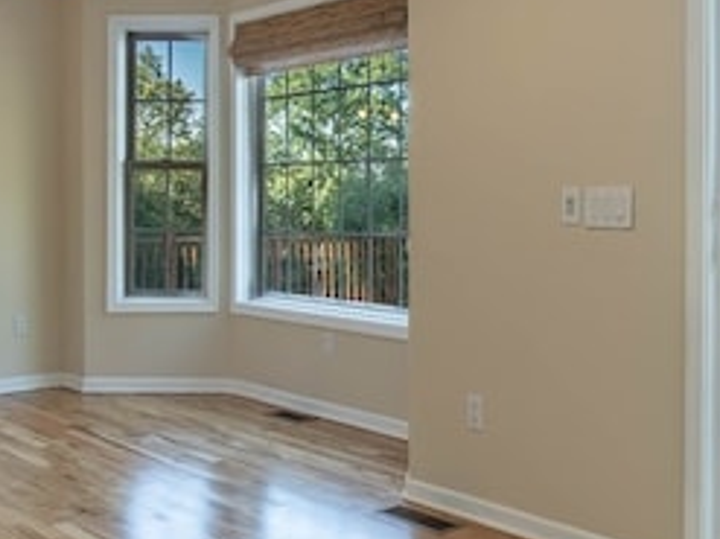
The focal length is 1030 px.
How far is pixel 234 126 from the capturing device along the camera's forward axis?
606 centimetres

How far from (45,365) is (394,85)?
2870mm

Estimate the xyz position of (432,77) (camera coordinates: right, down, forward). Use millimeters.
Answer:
(272, -714, 3809)

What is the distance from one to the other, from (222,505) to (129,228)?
2.76 meters

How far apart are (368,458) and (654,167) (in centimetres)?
210

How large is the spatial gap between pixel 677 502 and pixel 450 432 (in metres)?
0.99

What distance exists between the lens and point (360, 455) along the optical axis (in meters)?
4.65

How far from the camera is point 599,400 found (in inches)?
128

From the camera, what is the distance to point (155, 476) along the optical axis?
14.2ft

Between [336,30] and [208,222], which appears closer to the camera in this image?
[336,30]

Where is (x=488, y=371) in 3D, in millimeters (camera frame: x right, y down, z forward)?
(455, 361, 3634)

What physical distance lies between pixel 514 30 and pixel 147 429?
283 cm

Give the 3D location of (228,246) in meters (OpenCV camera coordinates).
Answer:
(-0.77, -0.14, 6.10)

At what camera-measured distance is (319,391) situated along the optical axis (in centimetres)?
554

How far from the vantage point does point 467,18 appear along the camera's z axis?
3.66 metres

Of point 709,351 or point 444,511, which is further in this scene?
point 444,511

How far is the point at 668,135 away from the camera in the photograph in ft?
9.83

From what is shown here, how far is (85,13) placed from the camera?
6.15m

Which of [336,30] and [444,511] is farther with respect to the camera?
[336,30]

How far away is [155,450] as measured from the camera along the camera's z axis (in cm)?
477

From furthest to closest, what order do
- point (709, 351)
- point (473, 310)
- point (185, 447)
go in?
point (185, 447)
point (473, 310)
point (709, 351)

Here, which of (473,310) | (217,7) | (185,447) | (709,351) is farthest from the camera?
(217,7)

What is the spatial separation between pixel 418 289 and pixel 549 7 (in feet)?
3.82
